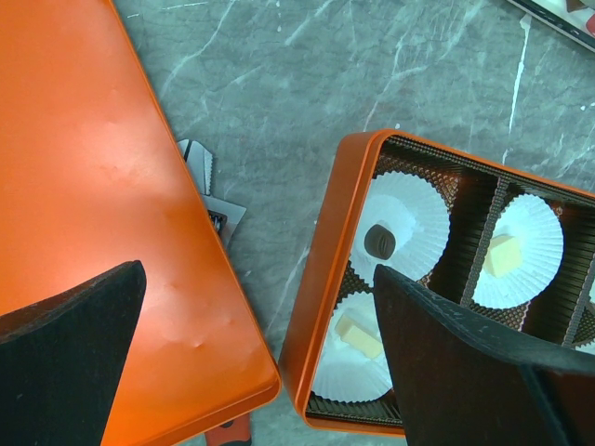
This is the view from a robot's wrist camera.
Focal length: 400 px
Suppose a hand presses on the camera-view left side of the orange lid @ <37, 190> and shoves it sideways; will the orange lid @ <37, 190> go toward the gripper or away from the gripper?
toward the gripper
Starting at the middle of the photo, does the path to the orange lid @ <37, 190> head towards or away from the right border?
away from
